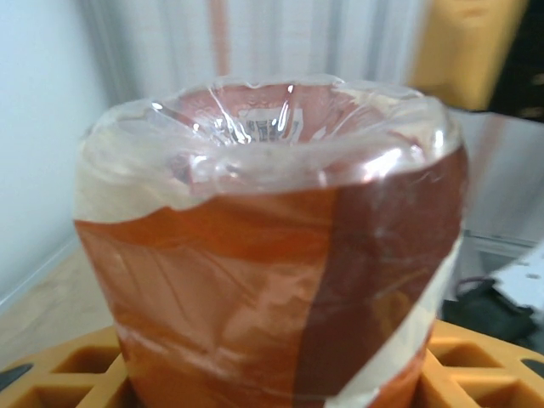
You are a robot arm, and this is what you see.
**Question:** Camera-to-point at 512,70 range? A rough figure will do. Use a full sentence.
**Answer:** From where the picture was taken, the point at 512,70 is about 15cm away.

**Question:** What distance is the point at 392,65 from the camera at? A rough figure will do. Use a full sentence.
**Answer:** The camera's distance to the point at 392,65 comes out to 58cm.

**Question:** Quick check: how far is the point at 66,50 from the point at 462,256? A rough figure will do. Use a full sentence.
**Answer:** A straight line from the point at 66,50 to the point at 462,256 would be 92cm long.

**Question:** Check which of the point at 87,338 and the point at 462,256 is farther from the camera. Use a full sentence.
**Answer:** Checking the point at 87,338 against the point at 462,256, the farther from the camera turns out to be the point at 462,256.

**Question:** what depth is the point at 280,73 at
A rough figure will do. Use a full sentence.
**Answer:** From the lens, the point at 280,73 is about 65cm away.

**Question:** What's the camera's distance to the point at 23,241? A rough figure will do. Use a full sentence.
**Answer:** The camera's distance to the point at 23,241 comes out to 68cm.

